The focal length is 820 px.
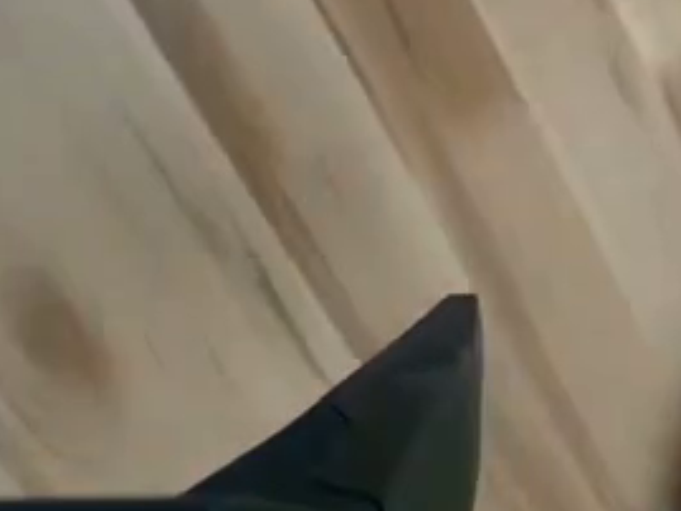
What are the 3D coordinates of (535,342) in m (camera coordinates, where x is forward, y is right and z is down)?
(0.272, 0.065, 0.029)

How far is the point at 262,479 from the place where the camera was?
6.5 centimetres

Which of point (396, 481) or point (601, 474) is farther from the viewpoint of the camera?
point (601, 474)

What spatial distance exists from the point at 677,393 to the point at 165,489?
0.170m

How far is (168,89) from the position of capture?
0.248 metres

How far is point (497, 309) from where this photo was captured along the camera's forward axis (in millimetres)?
269

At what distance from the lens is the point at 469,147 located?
26.0 cm

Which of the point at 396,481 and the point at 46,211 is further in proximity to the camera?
the point at 46,211

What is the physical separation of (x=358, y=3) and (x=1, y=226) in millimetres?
117

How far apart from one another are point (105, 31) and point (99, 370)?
96 millimetres

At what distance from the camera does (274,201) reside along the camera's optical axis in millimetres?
256

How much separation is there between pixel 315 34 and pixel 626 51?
10.3 cm

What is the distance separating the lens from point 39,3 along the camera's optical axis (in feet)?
0.790

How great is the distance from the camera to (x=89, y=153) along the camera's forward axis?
24.8 centimetres

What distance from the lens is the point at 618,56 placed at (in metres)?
0.261

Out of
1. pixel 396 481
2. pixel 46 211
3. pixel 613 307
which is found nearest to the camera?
pixel 396 481

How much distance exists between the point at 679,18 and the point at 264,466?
9.78 inches

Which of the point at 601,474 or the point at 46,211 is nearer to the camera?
the point at 46,211

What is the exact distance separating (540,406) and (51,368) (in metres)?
0.148

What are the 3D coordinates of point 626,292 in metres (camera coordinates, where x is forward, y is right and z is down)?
(0.273, 0.098, 0.013)

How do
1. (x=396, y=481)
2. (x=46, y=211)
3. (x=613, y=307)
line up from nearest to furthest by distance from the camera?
(x=396, y=481), (x=46, y=211), (x=613, y=307)

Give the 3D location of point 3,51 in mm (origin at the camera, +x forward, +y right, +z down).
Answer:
(242, -88, -56)

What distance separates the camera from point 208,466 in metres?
0.265
